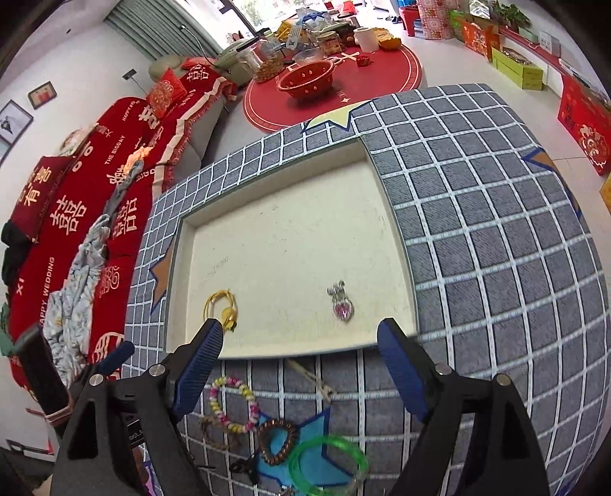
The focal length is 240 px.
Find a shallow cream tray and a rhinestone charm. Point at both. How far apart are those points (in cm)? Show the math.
Shallow cream tray: pixel (315, 223), depth ≈ 25.2 cm
Rhinestone charm: pixel (342, 305), depth ≈ 20.3 cm
Gap in the image plane ≈ 8.3 cm
Depth gap = 25.2 - 20.3 = 4.9 cm
Total distance = √(gap in the image plane² + depth gap²) = √(8.3² + 4.9²) = 9.6 cm
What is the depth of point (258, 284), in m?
0.256
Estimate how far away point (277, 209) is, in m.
0.285
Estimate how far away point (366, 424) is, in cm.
15.8
